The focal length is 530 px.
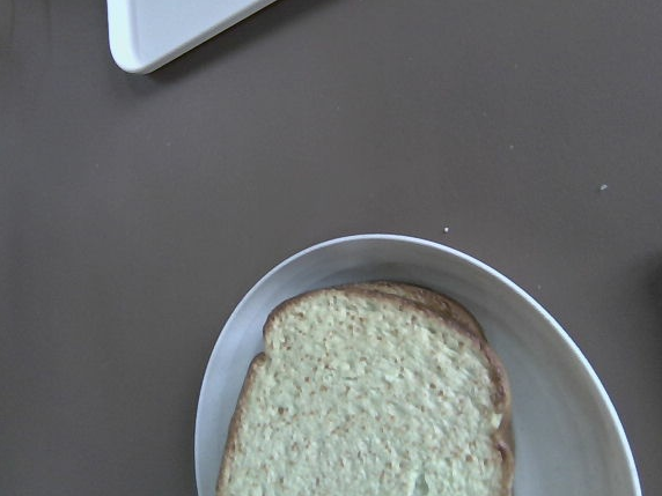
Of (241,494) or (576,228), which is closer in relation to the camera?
(576,228)

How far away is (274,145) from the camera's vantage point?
29.5cm

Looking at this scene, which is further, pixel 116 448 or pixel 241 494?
pixel 116 448

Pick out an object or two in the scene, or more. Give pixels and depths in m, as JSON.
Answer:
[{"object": "top slice", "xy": [365, 412], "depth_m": 0.224}]

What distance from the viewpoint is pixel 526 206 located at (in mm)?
221

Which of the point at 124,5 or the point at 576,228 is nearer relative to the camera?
the point at 576,228

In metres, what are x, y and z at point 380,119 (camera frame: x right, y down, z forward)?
(0.024, -0.063, 0.260)

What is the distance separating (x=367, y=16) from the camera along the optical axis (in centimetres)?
26.7

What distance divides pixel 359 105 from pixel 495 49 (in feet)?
0.23

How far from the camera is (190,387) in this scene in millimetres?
320

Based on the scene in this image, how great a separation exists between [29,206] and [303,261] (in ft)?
0.97

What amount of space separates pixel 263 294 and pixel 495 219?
0.375 feet

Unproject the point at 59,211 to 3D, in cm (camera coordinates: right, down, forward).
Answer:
(-20.7, -2.8, 40.8)

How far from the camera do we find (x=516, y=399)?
0.708 feet

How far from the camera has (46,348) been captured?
0.41m

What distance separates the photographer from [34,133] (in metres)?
0.43

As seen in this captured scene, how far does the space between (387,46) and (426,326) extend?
138 mm

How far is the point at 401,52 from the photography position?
0.26m
